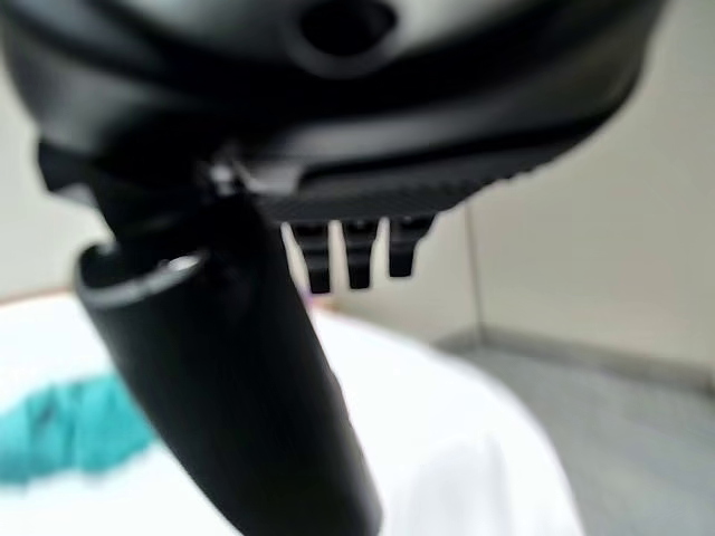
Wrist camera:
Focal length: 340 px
At what distance from the camera does the spot at pixel (x=234, y=384) appear? Give it in centimetres. A rough figure will do.
7 cm
i need the depth for the spot at pixel (x=97, y=231)
Give it in centimetres. A rough figure will do.
118 cm
whats closer to the camera the spot at pixel (x=340, y=458) or the spot at pixel (x=124, y=295)
The spot at pixel (x=124, y=295)
